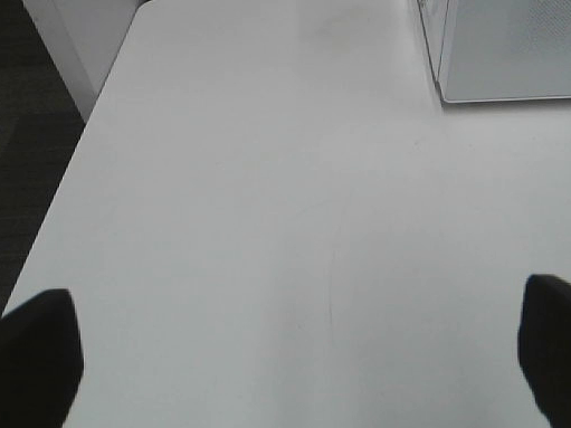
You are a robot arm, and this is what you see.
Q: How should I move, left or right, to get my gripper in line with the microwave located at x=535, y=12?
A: Right
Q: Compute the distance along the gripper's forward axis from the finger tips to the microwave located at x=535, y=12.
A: Approximately 0.362 m
